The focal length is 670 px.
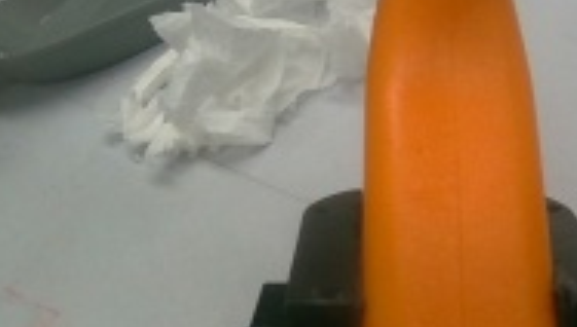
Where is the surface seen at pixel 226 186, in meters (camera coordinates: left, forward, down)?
(0.024, 0.277, 0.010)

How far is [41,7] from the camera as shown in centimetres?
51.9

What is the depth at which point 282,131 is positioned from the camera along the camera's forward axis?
0.291 meters

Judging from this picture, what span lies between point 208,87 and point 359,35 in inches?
2.68

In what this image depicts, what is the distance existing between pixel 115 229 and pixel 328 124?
0.323 feet

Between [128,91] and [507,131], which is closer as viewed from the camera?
[507,131]

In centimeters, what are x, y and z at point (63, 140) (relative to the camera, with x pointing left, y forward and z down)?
(11.4, 36.3, -1.1)

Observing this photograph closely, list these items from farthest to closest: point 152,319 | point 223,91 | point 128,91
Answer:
point 128,91 → point 223,91 → point 152,319

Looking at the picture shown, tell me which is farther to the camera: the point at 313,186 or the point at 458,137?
the point at 313,186

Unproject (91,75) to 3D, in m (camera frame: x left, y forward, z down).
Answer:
(0.112, 0.407, -0.050)

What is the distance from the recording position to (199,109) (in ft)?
0.958

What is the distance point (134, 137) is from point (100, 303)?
0.327ft

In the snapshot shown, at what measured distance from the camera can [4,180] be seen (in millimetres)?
357

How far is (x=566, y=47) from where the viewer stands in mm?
254

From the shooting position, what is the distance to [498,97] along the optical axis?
8.4 centimetres

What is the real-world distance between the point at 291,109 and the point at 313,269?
0.720ft

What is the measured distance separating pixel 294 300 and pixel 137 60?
34.2 cm

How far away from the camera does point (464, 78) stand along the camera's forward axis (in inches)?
3.37

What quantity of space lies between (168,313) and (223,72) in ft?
0.344

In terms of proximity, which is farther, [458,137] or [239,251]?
[239,251]

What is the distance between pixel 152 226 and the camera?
27.8 cm

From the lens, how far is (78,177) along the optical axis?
33.0 cm

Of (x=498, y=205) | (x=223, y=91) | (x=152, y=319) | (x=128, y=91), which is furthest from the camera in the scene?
(x=128, y=91)
